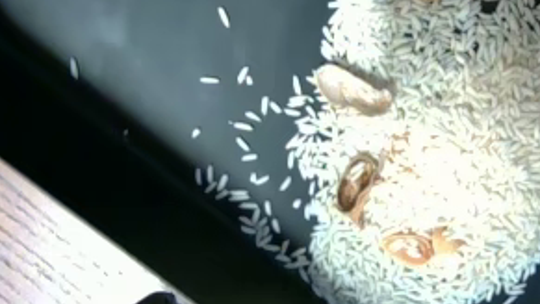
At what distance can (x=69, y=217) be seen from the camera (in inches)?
9.53

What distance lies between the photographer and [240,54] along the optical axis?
8.32 inches

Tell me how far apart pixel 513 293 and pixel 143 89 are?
159 mm

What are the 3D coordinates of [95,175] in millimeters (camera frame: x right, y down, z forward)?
(-55, 7, 210)

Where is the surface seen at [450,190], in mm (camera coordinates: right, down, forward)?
(66, 14, 215)

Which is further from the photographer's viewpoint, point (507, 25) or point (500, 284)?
point (500, 284)

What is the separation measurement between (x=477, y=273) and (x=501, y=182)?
1.50 inches

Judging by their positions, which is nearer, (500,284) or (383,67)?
(383,67)

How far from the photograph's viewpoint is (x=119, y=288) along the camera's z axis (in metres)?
0.249

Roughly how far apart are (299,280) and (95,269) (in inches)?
3.06

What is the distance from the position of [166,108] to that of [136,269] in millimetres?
67

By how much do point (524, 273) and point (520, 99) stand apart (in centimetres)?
7.0

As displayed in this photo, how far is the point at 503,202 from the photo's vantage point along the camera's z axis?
21.4 centimetres

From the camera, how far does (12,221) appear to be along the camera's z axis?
245 mm

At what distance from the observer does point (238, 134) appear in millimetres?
221

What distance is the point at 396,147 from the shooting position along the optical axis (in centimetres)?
21.2

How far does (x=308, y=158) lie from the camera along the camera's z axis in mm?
219

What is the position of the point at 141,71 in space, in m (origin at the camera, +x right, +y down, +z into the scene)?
(-0.043, -0.028, 0.218)

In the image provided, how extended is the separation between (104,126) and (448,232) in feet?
0.424

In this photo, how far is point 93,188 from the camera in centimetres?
20.5
